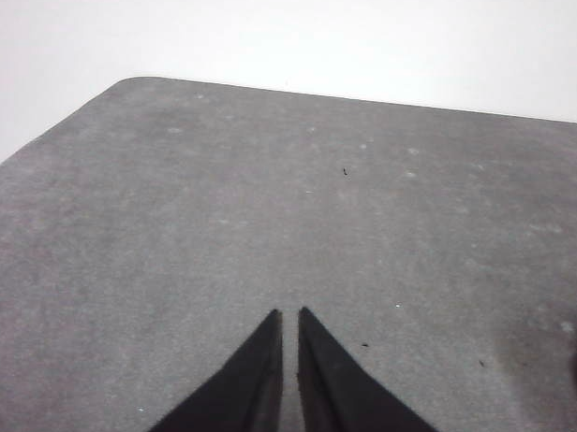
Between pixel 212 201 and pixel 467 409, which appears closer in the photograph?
pixel 467 409

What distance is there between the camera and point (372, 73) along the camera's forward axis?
2.263 ft

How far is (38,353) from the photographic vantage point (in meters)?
0.242

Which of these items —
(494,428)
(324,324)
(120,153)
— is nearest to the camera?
(494,428)

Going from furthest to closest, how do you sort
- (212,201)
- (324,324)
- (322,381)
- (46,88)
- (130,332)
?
(46,88), (212,201), (324,324), (130,332), (322,381)

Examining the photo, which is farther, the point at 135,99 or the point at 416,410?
the point at 135,99

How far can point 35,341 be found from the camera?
248mm

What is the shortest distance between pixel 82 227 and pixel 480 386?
1.010 ft

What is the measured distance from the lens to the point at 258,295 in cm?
29.7

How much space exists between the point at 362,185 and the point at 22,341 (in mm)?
328

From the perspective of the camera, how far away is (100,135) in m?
0.497

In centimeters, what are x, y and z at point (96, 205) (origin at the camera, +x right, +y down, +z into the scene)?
(-16.8, -0.9, 37.3)

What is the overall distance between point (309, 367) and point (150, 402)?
16.3cm

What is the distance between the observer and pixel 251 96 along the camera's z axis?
0.668 metres

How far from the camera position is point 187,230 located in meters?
0.354

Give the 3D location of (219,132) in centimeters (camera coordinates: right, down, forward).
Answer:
(-8.7, -10.6, 53.9)

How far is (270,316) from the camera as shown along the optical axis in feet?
0.381

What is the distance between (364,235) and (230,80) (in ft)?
1.438

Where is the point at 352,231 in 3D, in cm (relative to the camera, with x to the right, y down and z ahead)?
(5.7, 1.4, 37.7)

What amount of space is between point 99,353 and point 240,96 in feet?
1.626

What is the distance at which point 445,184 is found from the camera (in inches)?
18.62

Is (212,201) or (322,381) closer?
(322,381)

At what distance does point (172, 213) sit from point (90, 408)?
186mm
